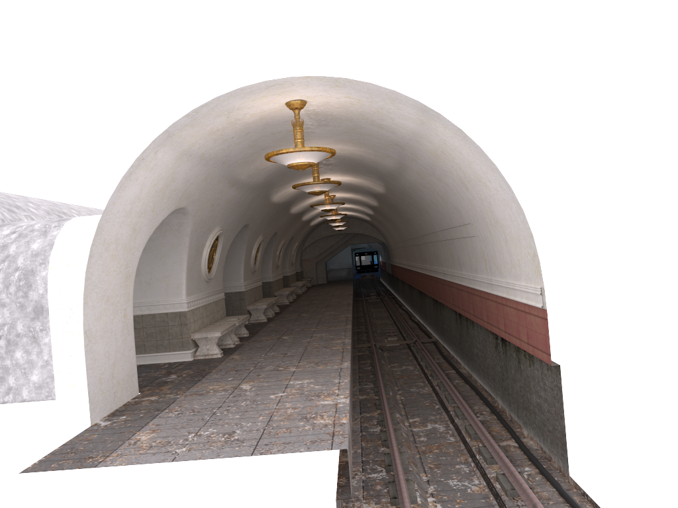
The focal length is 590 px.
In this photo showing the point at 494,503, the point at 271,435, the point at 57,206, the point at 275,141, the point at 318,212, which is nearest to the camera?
the point at 271,435

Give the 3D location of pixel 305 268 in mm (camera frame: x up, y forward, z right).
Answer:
(-913, 37678, -2146)

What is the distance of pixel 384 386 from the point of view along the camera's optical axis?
12.0 meters

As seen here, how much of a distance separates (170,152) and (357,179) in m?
9.14

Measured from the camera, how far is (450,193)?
1032 cm

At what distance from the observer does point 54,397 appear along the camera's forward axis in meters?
8.82

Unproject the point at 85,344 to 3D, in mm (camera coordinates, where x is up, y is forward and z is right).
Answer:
(-1103, 7164, -3098)

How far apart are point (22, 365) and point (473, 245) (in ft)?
25.0

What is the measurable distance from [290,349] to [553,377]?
5.80 meters

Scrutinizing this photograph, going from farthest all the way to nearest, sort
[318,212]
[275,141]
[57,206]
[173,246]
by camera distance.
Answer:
[318,212], [57,206], [173,246], [275,141]

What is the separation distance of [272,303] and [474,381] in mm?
8347

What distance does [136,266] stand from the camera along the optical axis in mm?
8770

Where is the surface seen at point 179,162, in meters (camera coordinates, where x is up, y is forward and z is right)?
(1.31, 8.41, -2.28)

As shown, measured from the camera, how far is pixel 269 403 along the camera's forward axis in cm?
750

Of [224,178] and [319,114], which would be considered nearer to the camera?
[319,114]

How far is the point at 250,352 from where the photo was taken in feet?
38.8

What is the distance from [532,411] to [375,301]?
2613 cm

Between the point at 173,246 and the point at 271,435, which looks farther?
the point at 173,246

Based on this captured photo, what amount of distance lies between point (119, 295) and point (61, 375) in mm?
1746

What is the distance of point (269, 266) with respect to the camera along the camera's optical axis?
23485mm

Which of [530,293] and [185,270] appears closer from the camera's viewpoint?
[530,293]

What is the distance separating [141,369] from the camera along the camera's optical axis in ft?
35.8

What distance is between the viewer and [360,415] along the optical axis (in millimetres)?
10289
